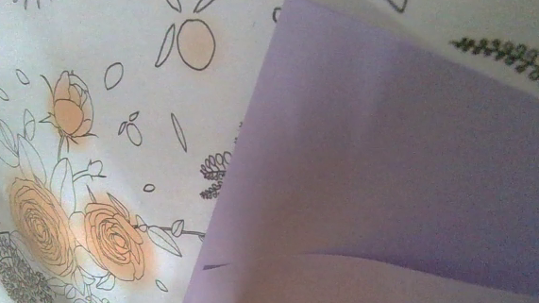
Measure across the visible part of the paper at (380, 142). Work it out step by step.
Actual span: about 3.7 cm
Opposite edges: (371, 258), (390, 34)
Apparent span = sqrt((390 - 371)^2 + (258 - 34)^2) = 225 px
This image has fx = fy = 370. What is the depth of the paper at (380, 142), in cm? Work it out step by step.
Depth = focal length * actual span / apparent span = 370 * 3.7 / 225 = 6.1 cm
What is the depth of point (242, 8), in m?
0.062
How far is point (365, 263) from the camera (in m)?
0.066
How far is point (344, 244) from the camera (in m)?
0.068
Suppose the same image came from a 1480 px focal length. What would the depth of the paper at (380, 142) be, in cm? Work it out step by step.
Depth = focal length * actual span / apparent span = 1480 * 3.7 / 225 = 24.3 cm
